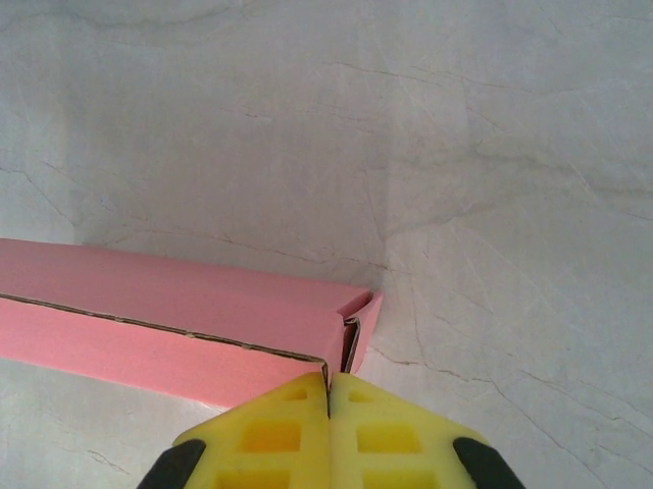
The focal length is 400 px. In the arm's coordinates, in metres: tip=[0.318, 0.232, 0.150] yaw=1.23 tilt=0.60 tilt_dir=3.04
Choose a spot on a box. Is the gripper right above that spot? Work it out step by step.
Box: at (207, 333)
Going straight down, the gripper lands at: (365, 337)
Gap right in the image: about -0.033 m
Gap up in the image: about 0.014 m
Image right, in the arm's axes = (cos(yaw), sin(yaw)) = (cos(1.23), sin(1.23)) = (0.334, 0.942)
Image up, in the arm's axes = (-sin(yaw), cos(yaw)) = (-0.942, 0.334)
Move = gap right * image right + gap up * image up = -0.033 * (0.334, 0.942) + 0.014 * (-0.942, 0.334) = (-0.024, -0.026) m
New position = tip + move = (0.318, 0.232) + (-0.024, -0.026) = (0.294, 0.206) m
Distance to move = sqrt((-0.024)^2 + (-0.026)^2) = 0.035 m
Lined up (within 0.02 m)? 0.035 >= 0.02, so no
